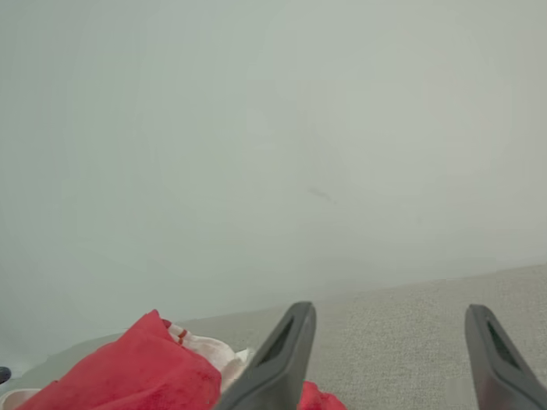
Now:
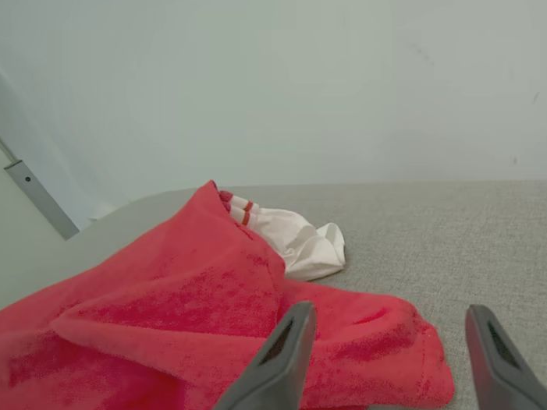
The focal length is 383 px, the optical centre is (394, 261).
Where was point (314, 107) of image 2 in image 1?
[233, 245]
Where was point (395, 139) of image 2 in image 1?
[309, 263]
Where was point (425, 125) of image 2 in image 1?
[333, 248]
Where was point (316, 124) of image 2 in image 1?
[236, 258]
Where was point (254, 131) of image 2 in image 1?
[178, 271]
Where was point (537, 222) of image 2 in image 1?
[405, 319]
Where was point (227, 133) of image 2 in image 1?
[152, 276]
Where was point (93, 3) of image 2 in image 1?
[20, 176]
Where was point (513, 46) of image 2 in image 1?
[390, 181]
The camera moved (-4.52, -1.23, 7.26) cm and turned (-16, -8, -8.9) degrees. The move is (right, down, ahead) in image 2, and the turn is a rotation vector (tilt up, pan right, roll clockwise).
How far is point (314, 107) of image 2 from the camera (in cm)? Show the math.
In image 1: (233, 245)
Lens distortion: small
Without the rotation = (233, 245) rotated by (16, 8, 8.9) degrees = (298, 116)
Shift in x = 298 - 314 = -16 px
Pixels from centre = 298 - 394 = -96 px
Depth = (focal length * move right - pixels from centre * move ahead) / shift = (383 * (-4.52) - (-96) * 7.26) / (-16) = (-1731.16 - (-696.96)) / (-16) = -1034.2 / (-16) = 64.6 cm
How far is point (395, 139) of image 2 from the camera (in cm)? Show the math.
In image 1: (309, 263)
Lens distortion: small
Without the rotation = (309, 263) rotated by (16, 8, 8.9) degrees = (371, 145)
Shift in x = 371 - 395 = -24 px
Pixels from centre = 371 - 394 = -23 px
Depth = (focal length * move right - pixels from centre * move ahead) / shift = (383 * (-4.52) - (-23) * 7.26) / (-24) = (-1731.16 - (-166.98)) / (-24) = -1564.18 / (-24) = 65.2 cm
